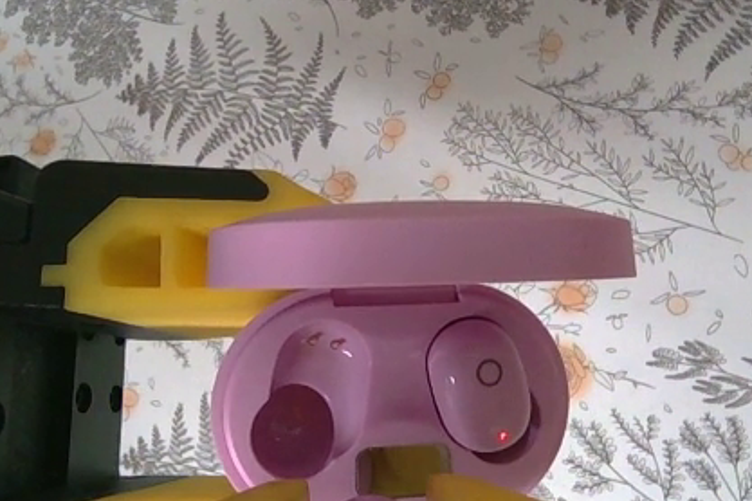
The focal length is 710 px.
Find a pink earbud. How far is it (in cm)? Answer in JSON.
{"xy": [475, 368], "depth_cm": 11.0}
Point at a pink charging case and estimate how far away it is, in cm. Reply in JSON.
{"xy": [383, 276], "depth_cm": 8.4}
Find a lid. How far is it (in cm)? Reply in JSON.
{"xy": [431, 242], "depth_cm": 8.3}
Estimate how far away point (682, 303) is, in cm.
33.4
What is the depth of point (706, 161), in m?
0.341
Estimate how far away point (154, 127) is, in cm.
45.1
